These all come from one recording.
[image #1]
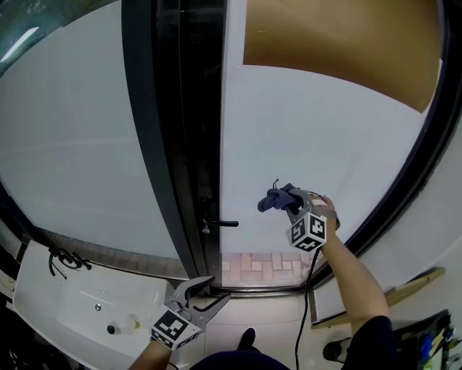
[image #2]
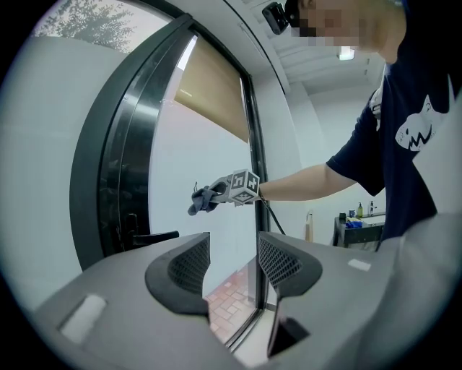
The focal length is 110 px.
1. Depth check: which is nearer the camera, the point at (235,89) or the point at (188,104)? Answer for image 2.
The point at (188,104)
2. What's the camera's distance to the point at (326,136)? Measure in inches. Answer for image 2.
37.8 inches
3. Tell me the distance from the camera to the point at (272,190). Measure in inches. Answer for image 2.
13.6 inches
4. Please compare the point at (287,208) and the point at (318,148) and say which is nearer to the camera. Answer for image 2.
The point at (287,208)
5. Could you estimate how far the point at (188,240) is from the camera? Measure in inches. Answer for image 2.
3.5 inches
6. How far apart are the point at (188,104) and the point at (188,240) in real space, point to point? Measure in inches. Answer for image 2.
20.5 inches
